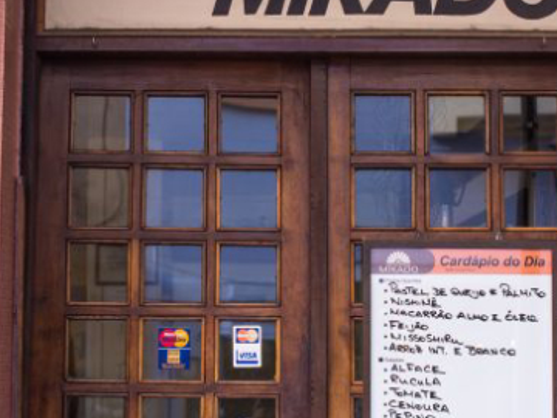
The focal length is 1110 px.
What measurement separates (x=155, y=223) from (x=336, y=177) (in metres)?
0.85

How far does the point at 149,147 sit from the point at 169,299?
0.70 meters

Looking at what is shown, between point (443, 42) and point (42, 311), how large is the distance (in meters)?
2.18

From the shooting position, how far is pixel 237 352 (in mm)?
4994

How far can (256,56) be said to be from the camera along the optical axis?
5065 mm

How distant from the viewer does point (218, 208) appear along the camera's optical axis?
5.05 metres

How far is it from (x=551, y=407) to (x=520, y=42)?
64.5 inches

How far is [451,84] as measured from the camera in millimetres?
5100

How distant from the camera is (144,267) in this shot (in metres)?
5.02

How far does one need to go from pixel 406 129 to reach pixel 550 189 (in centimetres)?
71

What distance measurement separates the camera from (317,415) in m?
4.92

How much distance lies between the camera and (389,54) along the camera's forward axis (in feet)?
16.5

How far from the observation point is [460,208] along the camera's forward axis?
505 cm

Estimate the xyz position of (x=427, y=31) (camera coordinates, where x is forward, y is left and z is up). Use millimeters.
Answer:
(4995, -673, 799)

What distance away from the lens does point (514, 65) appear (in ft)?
16.8

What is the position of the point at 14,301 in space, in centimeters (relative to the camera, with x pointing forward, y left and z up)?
(479, 115, -40)

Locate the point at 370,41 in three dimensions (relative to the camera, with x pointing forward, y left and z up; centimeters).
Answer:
(498, -41, 76)

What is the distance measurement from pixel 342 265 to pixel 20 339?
4.81 ft
